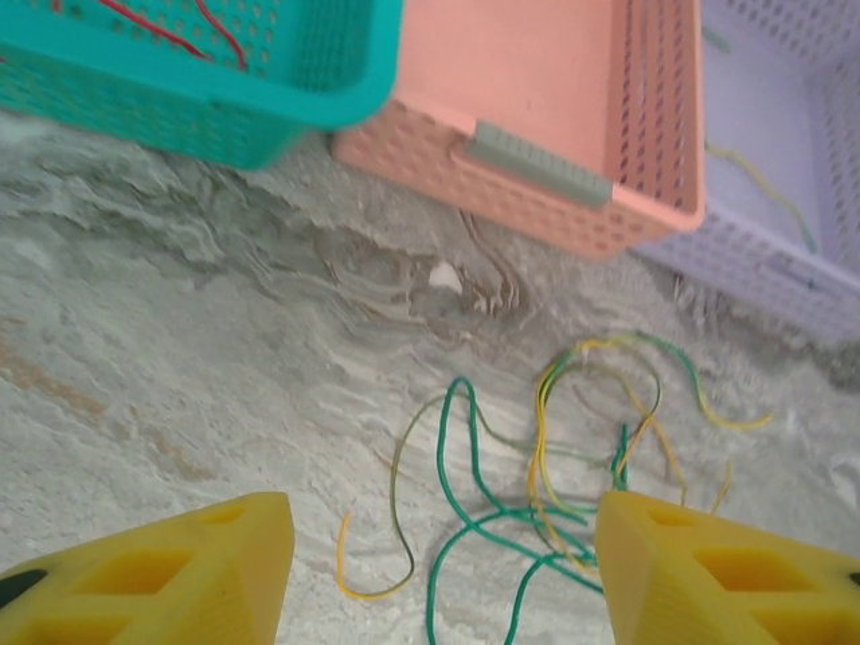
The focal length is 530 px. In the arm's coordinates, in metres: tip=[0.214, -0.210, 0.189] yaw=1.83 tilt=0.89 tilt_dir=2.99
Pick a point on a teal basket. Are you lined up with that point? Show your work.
Teal basket: pixel (78, 66)
Going straight down, the gripper lands at: (276, 516)
Error right in the image ≈ -0.090 m
Error up in the image ≈ 0.129 m
Image right, in the arm's axes = (cos(yaw), sin(yaw)) = (cos(1.83), sin(1.83)) = (-0.256, 0.967)
Image up, in the arm's axes = (-sin(yaw), cos(yaw)) = (-0.967, -0.256)
Move = error right × image right + error up × image up = -0.090 × (-0.256, 0.967) + 0.129 × (-0.967, -0.256) = (-0.102, -0.120) m
Goal = tip + move = (0.214, -0.210) + (-0.102, -0.120) = (0.112, -0.330) m
Distance to move = √((-0.102)² + (-0.120)²) = 0.157 m
Lined up (within 0.02 m)? 0.157 ≥ 0.02, so no
